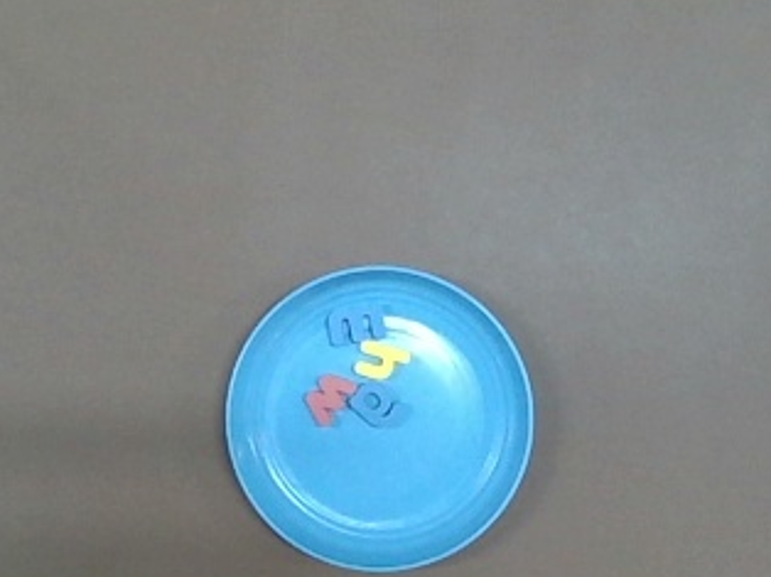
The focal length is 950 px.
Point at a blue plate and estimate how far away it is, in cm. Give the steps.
Position in the image: (381, 391)
Edge pixels: (227, 419), (531, 419)
Size in the image = 531 - 227 = 304 px
True size ≈ 19.6 cm
Depth = focal length * true size / size in the image = 950 * 19.6 / 304 = 61.2 cm
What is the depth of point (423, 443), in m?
0.629
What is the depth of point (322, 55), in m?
0.608
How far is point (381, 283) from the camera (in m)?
0.612
